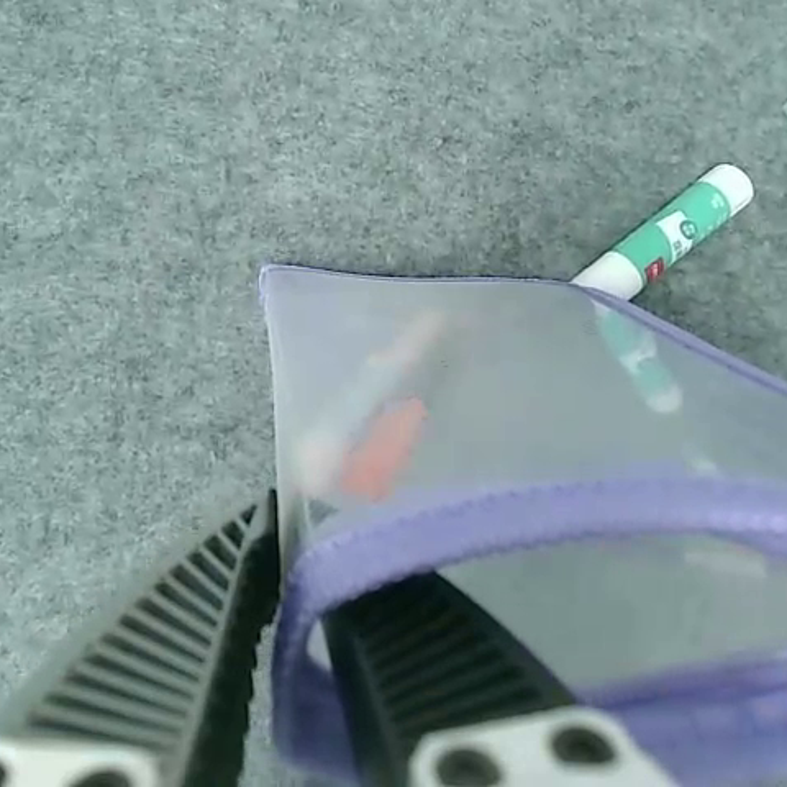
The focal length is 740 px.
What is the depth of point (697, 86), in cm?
31.2
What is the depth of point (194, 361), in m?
0.29
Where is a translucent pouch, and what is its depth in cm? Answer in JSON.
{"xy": [646, 504], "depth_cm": 9.3}
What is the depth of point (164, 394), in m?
0.29
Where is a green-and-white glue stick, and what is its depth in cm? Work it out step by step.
Pixel: (723, 192)
Edges: (600, 289), (744, 175)
Apparent size = √((744 − 600)² + (289 − 175)²) = 184 px
Actual size ≈ 7.2 cm
Distance = focal length × actual size ÷ apparent size = 740 × 7.2 ÷ 184 = 29.0 cm
